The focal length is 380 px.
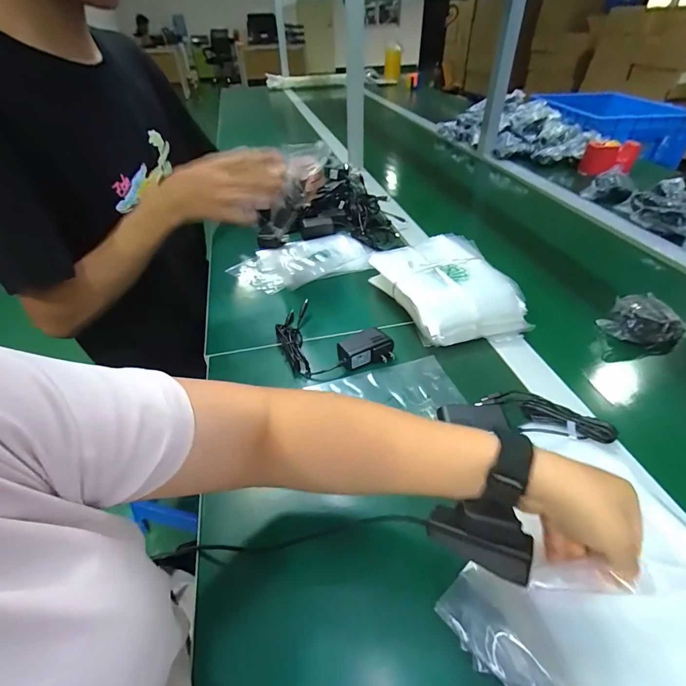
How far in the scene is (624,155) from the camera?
3.479ft

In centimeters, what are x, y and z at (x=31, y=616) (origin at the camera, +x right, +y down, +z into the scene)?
(-12.4, 10.9, 15.1)

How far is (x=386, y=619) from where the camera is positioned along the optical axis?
30.9 centimetres

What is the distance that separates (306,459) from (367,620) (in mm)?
145

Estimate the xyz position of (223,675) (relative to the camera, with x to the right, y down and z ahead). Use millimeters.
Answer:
(-89, 248, 283)

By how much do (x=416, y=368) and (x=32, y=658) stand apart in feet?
1.419

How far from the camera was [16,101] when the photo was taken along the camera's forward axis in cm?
45.6

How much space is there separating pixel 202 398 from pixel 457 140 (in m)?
1.446

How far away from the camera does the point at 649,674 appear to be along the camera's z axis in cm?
26.0

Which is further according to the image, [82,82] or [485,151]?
[485,151]

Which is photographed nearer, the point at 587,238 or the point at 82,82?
the point at 82,82

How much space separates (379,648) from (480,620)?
82 mm

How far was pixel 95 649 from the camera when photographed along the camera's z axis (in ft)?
0.536

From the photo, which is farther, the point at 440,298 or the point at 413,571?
the point at 440,298

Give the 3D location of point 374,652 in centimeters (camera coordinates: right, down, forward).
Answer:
(2.5, 23.9, 29.3)

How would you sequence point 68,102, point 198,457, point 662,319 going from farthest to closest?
1. point 662,319
2. point 68,102
3. point 198,457

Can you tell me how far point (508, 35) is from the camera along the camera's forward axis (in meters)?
1.064

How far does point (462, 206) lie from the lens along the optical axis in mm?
1234

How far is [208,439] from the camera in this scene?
27.5 cm

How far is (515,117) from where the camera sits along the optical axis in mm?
1238

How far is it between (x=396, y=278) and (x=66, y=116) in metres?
0.488

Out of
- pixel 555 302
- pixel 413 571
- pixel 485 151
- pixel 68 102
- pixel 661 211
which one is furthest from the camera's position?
pixel 485 151

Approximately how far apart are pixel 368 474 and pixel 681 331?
21.64 inches
